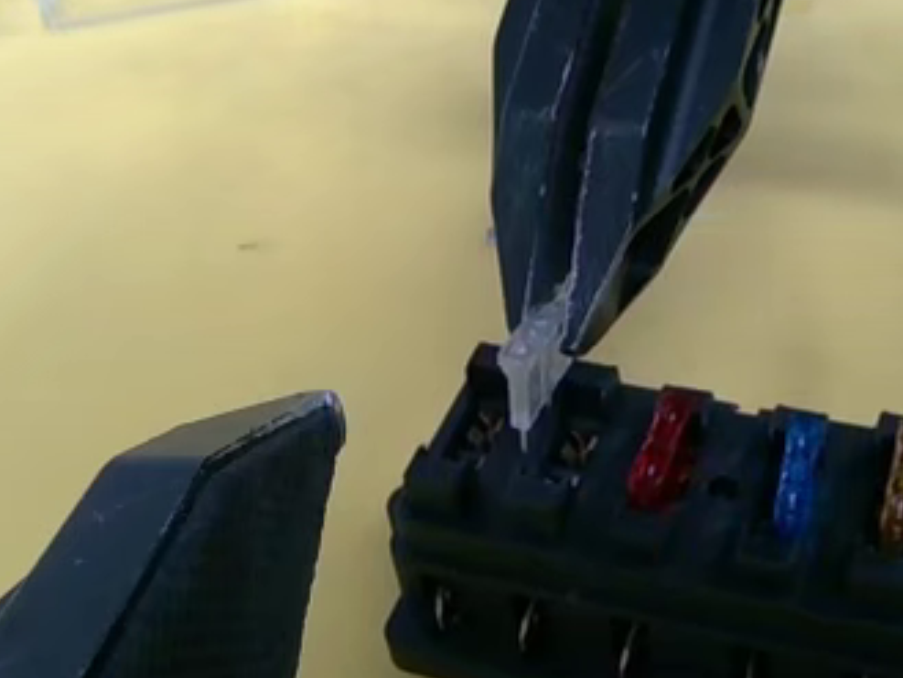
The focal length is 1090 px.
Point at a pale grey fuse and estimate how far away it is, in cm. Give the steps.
Location: (531, 380)
Endpoints: (509, 337), (566, 370)
Apparent span = sqrt((566 - 509)^2 + (370 - 337)^2) = 66 px
True span: about 1.0 cm
Distance = focal length * true span / apparent span = 1090 * 1.0 / 66 = 16.5 cm
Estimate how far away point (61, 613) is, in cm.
6.3
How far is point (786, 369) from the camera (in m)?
0.213
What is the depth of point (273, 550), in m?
0.085
